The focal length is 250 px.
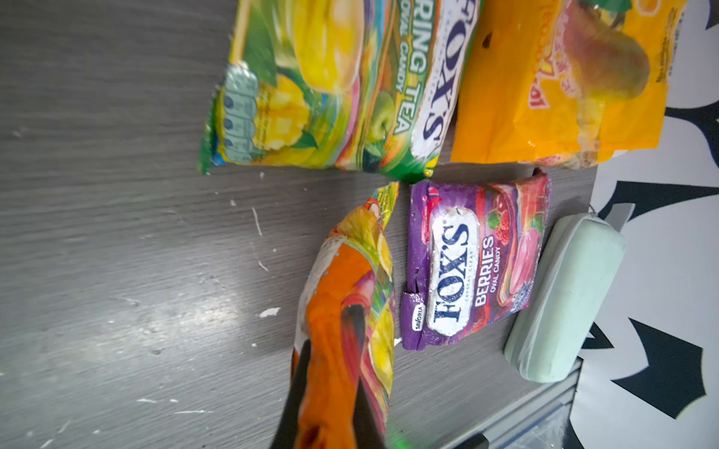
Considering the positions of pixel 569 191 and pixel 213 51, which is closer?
pixel 213 51

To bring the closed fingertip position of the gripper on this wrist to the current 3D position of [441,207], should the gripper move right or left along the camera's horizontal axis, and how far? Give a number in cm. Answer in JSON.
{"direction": "right", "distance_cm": 6.6}

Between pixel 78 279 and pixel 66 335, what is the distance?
0.028 metres

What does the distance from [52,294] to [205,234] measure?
6.8 centimetres

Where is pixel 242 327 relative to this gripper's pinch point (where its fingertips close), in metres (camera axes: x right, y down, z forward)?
(-0.062, 0.008, 0.062)

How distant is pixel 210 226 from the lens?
13.6 cm

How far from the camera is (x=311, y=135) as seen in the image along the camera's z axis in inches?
4.52

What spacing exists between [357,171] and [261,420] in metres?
0.175

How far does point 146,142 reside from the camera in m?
0.117

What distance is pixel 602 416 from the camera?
0.377 meters

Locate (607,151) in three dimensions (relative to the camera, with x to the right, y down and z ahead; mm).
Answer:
(190, -51, 180)

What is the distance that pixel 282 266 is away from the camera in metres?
0.158

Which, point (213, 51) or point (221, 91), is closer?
point (221, 91)

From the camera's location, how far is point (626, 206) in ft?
0.936

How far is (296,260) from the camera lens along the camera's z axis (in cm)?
16.1

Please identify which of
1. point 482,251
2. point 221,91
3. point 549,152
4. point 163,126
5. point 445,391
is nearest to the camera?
point 221,91

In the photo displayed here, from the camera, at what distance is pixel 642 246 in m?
0.319

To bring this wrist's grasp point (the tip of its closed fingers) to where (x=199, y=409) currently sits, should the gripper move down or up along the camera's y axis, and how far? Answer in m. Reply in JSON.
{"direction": "down", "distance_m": 0.056}

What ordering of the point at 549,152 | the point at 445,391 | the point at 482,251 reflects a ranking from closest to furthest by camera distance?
1. the point at 549,152
2. the point at 482,251
3. the point at 445,391

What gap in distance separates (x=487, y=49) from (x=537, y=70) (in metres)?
0.031

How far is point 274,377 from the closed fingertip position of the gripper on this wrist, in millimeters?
104

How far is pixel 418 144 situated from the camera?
0.486 feet

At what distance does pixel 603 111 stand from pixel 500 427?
35.5 cm

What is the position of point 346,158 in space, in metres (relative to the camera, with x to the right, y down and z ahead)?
(0.001, -0.034, 0.134)

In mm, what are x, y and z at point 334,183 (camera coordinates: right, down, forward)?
(-7, -26, 160)

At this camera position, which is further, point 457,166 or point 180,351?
point 457,166

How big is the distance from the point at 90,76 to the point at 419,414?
0.331 m
